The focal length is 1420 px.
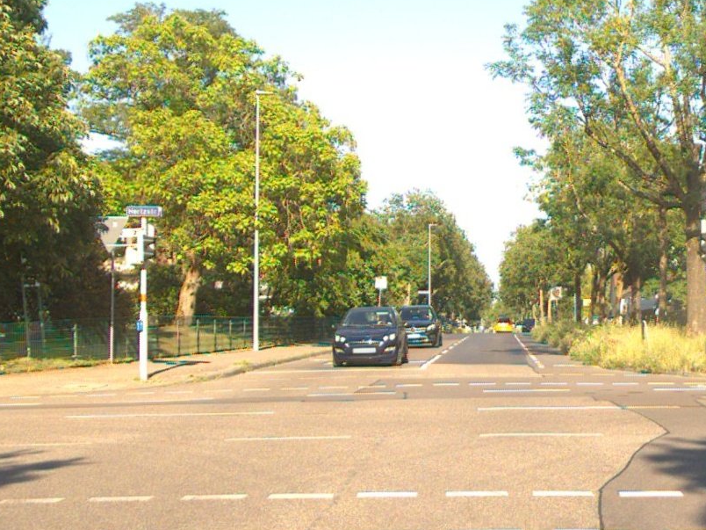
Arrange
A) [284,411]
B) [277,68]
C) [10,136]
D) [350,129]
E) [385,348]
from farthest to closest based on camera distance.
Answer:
[277,68]
[350,129]
[385,348]
[10,136]
[284,411]

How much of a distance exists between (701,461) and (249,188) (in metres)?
38.4

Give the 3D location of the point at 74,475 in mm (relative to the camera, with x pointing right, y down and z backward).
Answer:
(-2499, 1825, -13280)

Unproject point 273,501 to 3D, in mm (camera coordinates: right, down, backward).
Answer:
(-601, 1730, -11040)

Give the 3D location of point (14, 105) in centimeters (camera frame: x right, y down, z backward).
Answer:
(-646, -294, -2851)

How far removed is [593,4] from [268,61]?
22680mm

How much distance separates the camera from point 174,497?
1156 centimetres

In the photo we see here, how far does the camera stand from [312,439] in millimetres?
16159

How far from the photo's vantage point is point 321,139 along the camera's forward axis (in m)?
51.0

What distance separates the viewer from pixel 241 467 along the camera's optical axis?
44.3 ft

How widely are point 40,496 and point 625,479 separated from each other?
4888 mm

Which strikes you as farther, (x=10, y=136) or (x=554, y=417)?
(x=10, y=136)

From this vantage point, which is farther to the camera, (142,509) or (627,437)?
(627,437)

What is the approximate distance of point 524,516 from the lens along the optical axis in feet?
32.6

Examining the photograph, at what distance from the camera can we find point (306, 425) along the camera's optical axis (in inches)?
714

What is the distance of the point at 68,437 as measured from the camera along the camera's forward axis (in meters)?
17.6

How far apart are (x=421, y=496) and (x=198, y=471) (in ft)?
9.37

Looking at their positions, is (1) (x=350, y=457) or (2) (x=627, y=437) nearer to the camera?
(1) (x=350, y=457)

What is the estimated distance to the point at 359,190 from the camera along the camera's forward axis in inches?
2083

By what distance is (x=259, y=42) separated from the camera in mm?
54898

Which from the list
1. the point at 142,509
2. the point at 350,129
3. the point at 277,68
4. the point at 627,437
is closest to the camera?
the point at 142,509

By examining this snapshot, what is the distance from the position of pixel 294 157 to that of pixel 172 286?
604 inches

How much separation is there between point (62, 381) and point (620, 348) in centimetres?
1266
